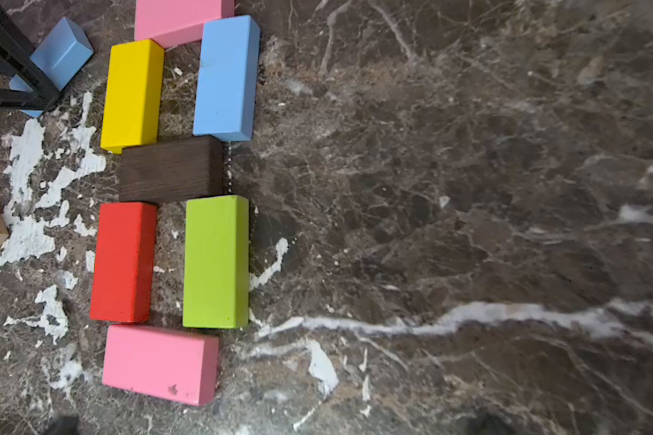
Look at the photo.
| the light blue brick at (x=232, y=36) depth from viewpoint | 0.234 m |
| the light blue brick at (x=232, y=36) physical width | 0.032 m |
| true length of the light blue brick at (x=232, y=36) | 0.062 m |
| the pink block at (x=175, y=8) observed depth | 0.254 m |
